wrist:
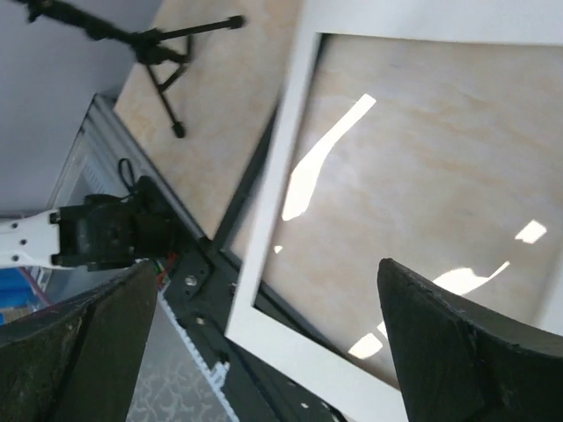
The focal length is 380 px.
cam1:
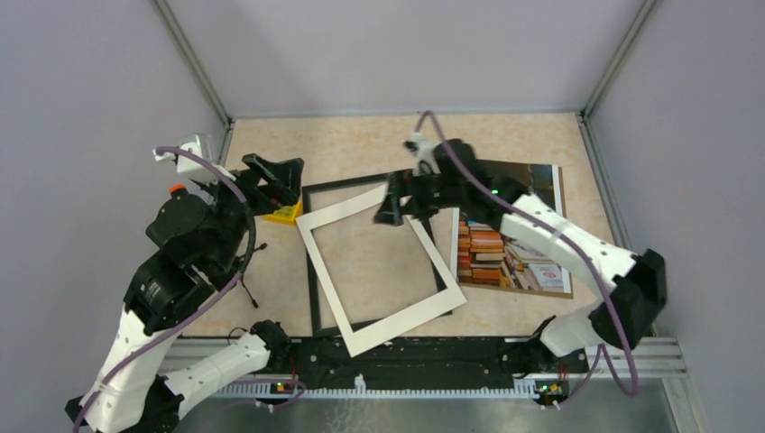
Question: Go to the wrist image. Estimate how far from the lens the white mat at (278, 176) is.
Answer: roughly 43.0 centimetres

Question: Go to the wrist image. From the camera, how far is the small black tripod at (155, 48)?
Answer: roughly 44.9 centimetres

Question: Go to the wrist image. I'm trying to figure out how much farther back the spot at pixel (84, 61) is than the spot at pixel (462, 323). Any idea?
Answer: roughly 52.4 centimetres

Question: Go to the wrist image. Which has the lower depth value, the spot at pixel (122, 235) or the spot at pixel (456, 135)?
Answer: the spot at pixel (456, 135)

